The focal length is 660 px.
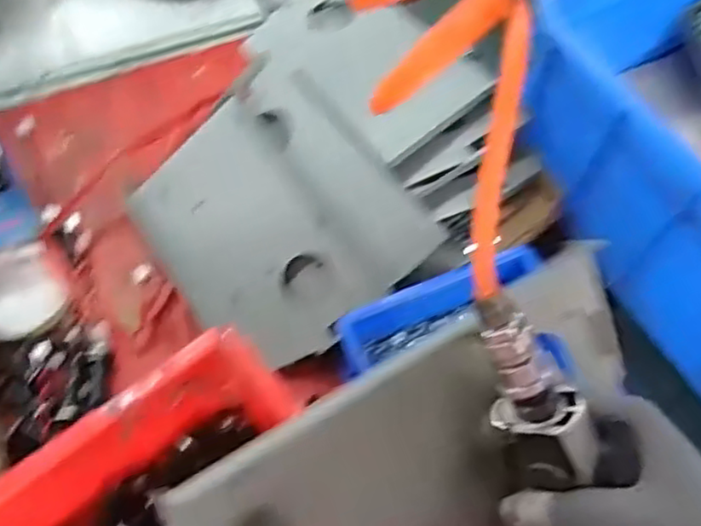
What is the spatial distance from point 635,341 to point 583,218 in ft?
0.438

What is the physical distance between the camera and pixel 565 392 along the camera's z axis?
12.07 inches

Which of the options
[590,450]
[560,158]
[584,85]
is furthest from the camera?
[560,158]

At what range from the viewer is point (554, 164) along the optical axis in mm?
689

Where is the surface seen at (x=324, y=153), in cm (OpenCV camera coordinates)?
(-2.7, -10.9, 66.1)

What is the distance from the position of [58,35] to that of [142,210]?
1.165 ft

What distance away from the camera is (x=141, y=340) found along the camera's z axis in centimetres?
65.9

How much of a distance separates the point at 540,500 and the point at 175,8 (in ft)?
2.596

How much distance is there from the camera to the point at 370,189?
2.126 feet

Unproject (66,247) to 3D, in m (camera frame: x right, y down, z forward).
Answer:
(-0.307, -0.016, 0.689)

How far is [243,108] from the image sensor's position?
69.0 cm

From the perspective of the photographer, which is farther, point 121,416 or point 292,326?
point 292,326

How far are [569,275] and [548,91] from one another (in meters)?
0.317

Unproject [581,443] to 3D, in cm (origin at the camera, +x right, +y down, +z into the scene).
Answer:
(10.0, 8.0, 30.2)

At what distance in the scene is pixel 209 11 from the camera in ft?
2.874

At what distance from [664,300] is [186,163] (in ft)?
1.610

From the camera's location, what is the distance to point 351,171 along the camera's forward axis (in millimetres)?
654

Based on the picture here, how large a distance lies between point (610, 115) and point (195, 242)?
40.8 cm

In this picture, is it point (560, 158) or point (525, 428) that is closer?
point (525, 428)

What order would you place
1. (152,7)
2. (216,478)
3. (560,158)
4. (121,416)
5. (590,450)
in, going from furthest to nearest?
(152,7) > (560,158) > (121,416) > (590,450) > (216,478)

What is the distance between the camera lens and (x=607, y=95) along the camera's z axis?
593mm

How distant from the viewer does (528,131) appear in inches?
27.56

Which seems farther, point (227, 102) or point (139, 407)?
point (227, 102)
